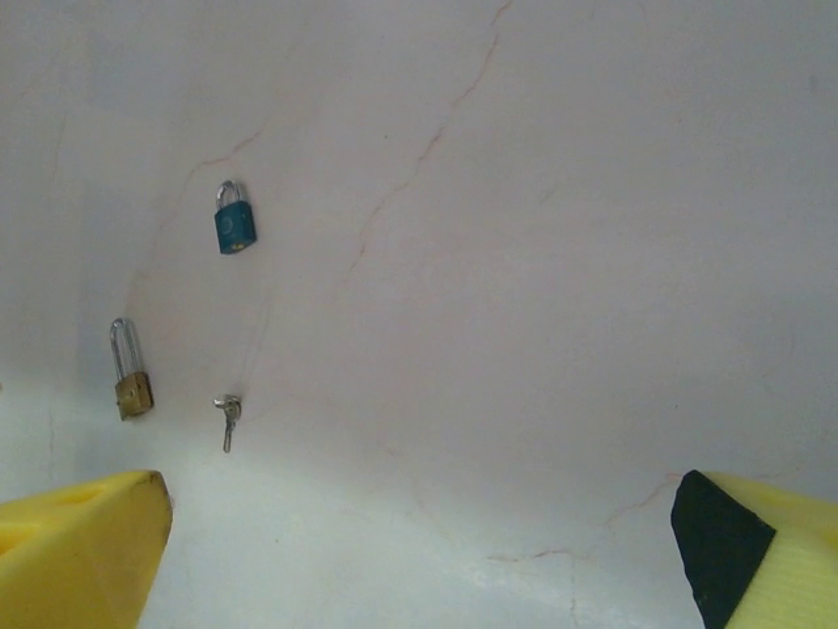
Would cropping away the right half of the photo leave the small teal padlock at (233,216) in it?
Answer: Yes.
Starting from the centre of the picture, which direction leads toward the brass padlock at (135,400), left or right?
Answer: Left.
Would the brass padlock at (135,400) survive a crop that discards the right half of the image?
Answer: Yes.
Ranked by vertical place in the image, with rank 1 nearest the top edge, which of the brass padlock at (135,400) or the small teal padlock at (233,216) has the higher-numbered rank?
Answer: The brass padlock.
